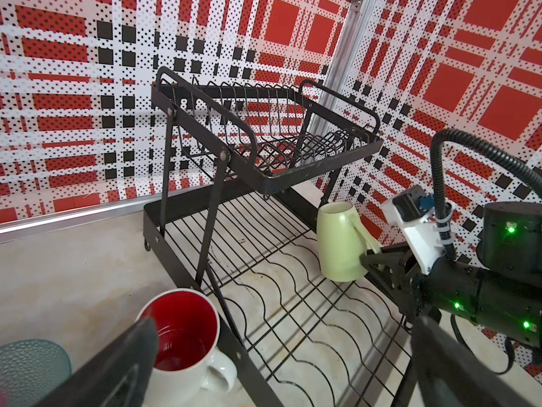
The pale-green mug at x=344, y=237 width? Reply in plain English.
I'd put it at 8.9 centimetres.

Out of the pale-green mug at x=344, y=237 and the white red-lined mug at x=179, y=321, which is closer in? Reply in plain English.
The white red-lined mug is in front.

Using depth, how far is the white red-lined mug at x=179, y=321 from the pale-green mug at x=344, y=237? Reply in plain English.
Approximately 25.4 centimetres.

